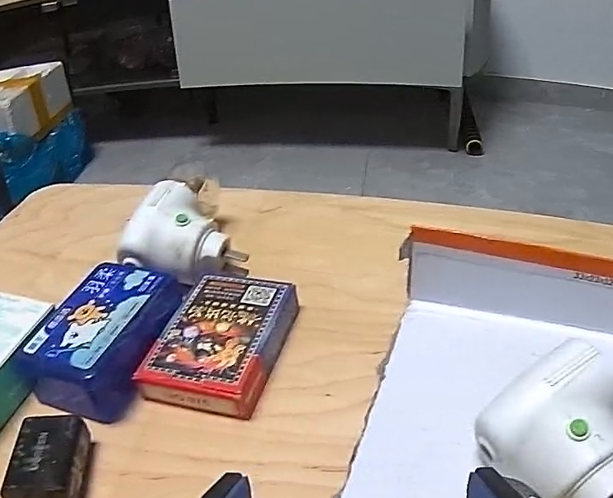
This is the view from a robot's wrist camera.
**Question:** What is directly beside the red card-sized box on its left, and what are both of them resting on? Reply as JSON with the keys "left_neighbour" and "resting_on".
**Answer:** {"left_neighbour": "blue box with a cartoon animal on it", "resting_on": "wooden table"}

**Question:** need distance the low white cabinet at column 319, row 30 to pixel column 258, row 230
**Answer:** 86 cm

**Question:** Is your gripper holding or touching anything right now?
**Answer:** No, my gripper's fingertips look empty and don't appear to be touching anything.

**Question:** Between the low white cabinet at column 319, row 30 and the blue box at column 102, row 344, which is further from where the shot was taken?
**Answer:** The low white cabinet

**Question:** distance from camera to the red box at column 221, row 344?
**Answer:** 29 cm

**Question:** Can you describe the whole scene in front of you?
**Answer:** I see a light wooden table with several small boxes on its left side, a white device with a green button and metal prongs behind them, and a similar white device in an open white box with an orange edge on the right. Beyond the table is a grey tiled floor with a pale cabinet on legs, and some packages sit at the far left.

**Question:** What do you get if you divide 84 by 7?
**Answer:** 84 divided by 7 is 12.

